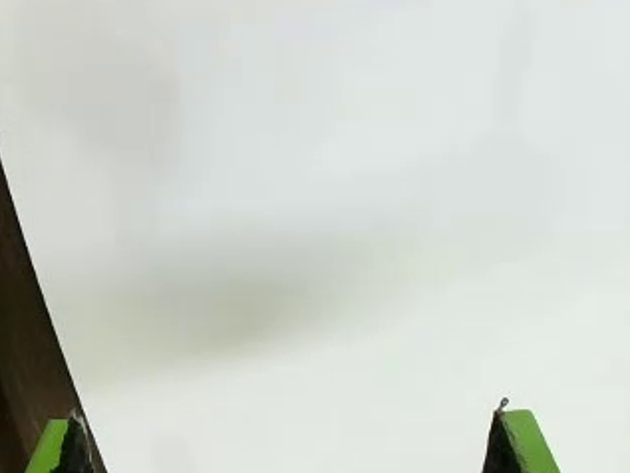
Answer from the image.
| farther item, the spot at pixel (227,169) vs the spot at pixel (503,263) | spot at pixel (503,263) |
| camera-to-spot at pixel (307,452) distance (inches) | 9 |
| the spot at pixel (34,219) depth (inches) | 6 |
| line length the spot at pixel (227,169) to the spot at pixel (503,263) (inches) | 4 |
